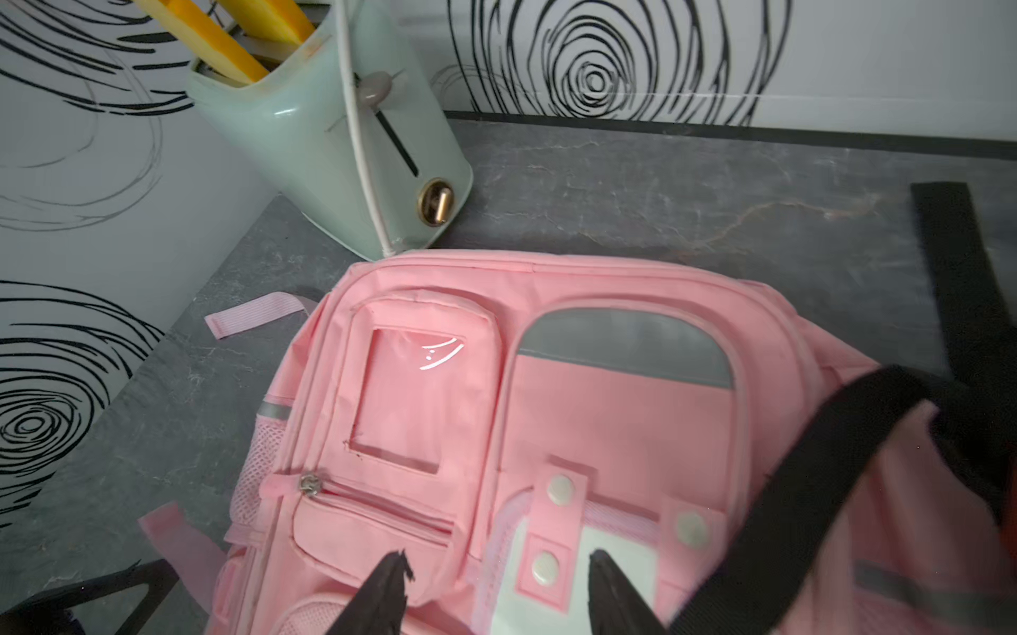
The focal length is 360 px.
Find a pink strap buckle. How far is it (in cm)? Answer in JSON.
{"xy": [542, 580], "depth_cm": 16.7}
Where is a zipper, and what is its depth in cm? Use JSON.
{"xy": [344, 499], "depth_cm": 21.2}
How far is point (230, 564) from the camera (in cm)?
23.2
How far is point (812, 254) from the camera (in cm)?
23.4
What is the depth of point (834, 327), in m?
0.212
